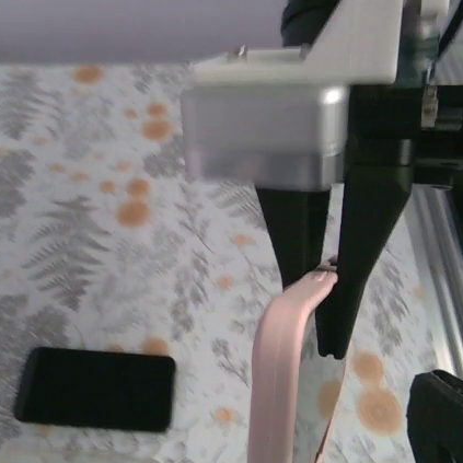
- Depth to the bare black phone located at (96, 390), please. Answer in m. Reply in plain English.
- The bare black phone located at (96, 390) has a depth from the camera of 0.438m.
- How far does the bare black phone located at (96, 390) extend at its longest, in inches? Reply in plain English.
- Along its longest axis, the bare black phone located at (96, 390) measures 5.7in.
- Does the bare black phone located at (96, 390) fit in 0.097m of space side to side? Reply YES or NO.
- YES
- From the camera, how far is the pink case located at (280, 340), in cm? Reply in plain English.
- The pink case located at (280, 340) has a depth from the camera of 12.4cm.
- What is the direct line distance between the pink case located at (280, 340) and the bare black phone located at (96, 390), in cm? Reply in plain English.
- distance from the pink case located at (280, 340) to the bare black phone located at (96, 390) is roughly 35.3cm
